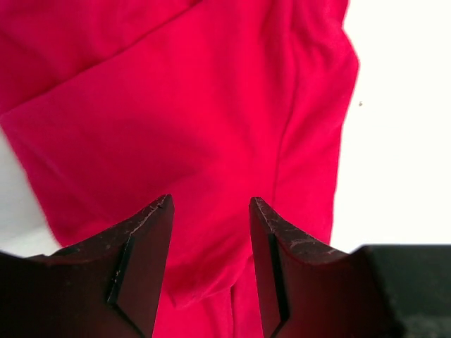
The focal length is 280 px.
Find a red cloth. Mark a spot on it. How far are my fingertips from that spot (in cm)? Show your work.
Where the fingertips would meet: at (210, 202), depth ≈ 14.9 cm
Red cloth: at (208, 102), depth ≈ 16.9 cm
Ahead = object depth - fingertip depth = 16.9 - 14.9 = 2.0 cm
Right of the fingertips ≈ -0.2 cm
Down from the fingertips ≈ -5.9 cm
Straight-line distance = sqrt(ahead^2 + right^2 + down^2) = sqrt(2.0^2 + (-0.2)^2 + (-5.9)^2) = 6.2 cm
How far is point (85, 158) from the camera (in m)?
0.150
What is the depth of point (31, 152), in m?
0.136
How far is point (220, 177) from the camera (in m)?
0.190
